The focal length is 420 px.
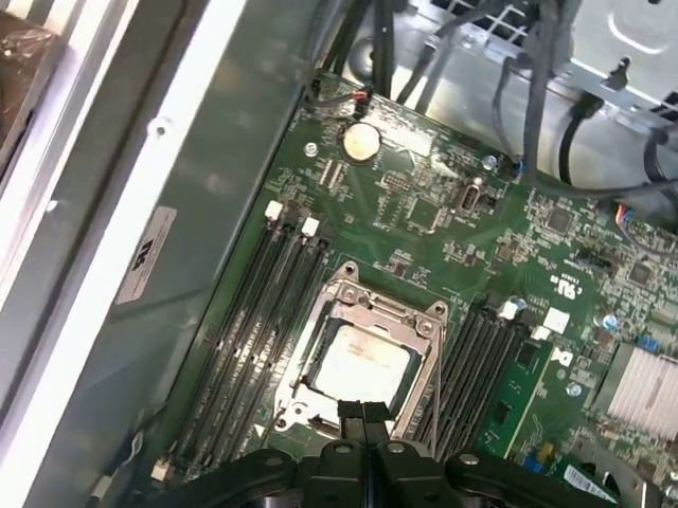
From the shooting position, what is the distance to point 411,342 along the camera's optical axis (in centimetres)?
23.3

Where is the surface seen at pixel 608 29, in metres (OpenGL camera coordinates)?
(0.102, 0.087, -0.157)

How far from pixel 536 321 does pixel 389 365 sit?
0.089 metres

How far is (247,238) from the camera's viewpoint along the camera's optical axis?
23.4 centimetres

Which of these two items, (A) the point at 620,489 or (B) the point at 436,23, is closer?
(A) the point at 620,489

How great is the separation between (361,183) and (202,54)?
6.26 inches

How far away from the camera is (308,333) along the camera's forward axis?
0.235 m

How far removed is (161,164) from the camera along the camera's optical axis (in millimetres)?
84

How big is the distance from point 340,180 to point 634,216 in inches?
6.95

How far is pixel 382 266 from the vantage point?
0.782ft

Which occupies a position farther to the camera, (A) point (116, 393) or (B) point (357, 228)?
(B) point (357, 228)

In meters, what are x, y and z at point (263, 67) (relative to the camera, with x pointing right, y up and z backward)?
(-0.027, 0.070, -0.151)

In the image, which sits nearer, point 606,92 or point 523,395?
point 606,92

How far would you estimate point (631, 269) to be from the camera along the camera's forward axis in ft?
0.808

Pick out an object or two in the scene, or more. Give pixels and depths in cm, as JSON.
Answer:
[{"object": "green motherboard", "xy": [424, 212], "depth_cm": 23.9}, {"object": "cpu", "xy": [360, 365], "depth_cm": 23.1}]

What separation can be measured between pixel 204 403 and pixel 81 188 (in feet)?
0.591

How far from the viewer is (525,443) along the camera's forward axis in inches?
9.67

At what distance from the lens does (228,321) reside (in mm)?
232
